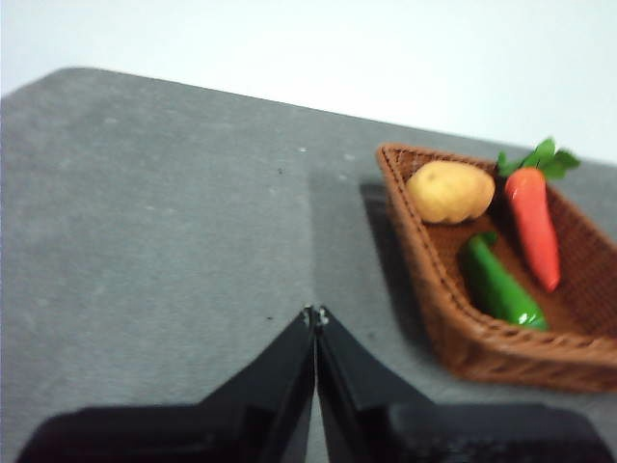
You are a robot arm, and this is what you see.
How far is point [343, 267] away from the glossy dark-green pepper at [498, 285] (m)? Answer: 0.120
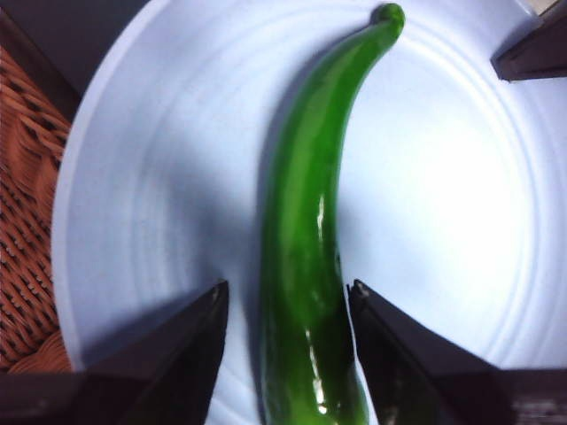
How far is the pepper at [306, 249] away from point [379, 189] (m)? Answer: 0.069
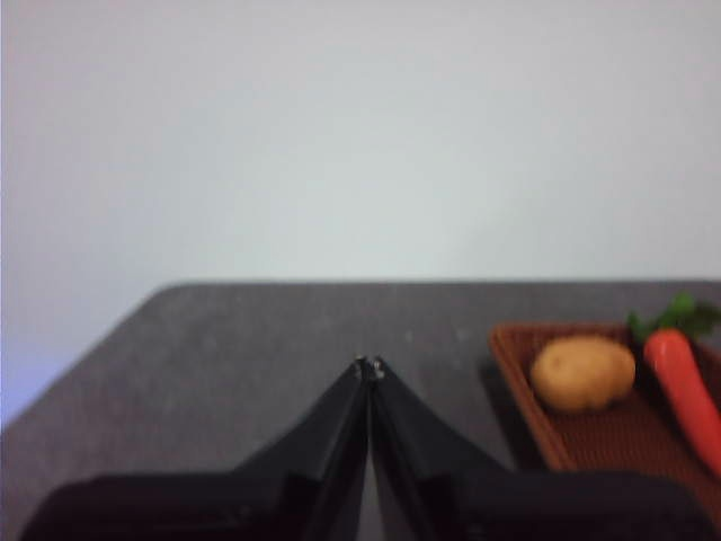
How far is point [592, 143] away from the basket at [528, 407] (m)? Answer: 0.502
